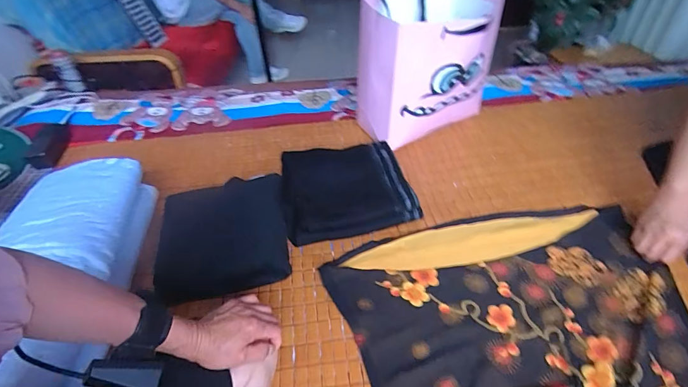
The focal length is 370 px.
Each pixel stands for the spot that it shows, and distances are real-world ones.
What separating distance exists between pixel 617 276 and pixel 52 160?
52.22 inches

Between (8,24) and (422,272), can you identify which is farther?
(8,24)

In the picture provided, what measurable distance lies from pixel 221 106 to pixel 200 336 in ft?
2.886

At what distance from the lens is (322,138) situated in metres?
1.006

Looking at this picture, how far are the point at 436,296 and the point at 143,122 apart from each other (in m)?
0.958

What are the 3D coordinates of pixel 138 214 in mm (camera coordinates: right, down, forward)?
(-415, 41, 742)

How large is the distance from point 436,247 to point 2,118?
1.296 metres

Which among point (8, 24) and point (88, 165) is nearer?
point (88, 165)

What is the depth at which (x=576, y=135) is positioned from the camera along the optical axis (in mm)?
985

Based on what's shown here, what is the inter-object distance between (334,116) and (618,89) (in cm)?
91.6

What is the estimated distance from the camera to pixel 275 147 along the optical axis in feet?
3.265

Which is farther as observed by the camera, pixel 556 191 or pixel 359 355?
pixel 556 191

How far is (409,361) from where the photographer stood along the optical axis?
0.561 metres

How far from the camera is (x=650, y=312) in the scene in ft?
1.989

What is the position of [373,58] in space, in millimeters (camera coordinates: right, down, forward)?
(66, -298, 811)

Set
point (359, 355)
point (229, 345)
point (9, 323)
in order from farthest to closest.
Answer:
point (359, 355) → point (229, 345) → point (9, 323)

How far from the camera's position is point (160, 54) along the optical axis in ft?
5.555

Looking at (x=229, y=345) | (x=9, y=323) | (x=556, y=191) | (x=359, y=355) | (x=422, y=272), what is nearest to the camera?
(x=9, y=323)

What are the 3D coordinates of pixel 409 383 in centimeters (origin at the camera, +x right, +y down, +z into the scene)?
(9.5, 27.8, 53.7)

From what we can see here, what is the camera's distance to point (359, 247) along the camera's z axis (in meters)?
0.721

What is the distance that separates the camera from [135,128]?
1066 millimetres

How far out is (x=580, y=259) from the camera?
0.696 metres

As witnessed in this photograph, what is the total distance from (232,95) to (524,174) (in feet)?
2.956
